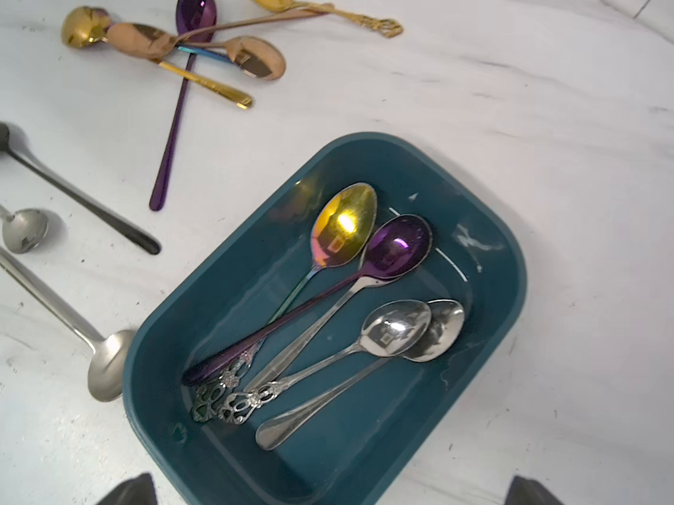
Query: Does hugging the right side of the frame give less or more clearance from the silver spoon at <110, 350> than hugging the left side?
Result: more
Query: Does dragging the handle at <11, 266> rightward take it away from the middle of the image?
Result: no
Query: If a cloth is pulled across the picture starting from the left edge, which gets covered first: the purple spoon at <398, 246> or the silver spoon at <110, 350>?
Result: the silver spoon
Query: Which direction, left or right as seen by the camera, moves the handle at <11, 266> horizontally farther from the purple spoon at <398, 246>?
Result: left
Query: With y measured upward from the image's bottom edge, is the y of the silver spoon at <110, 350> less than the y of the handle at <11, 266>?
Result: yes
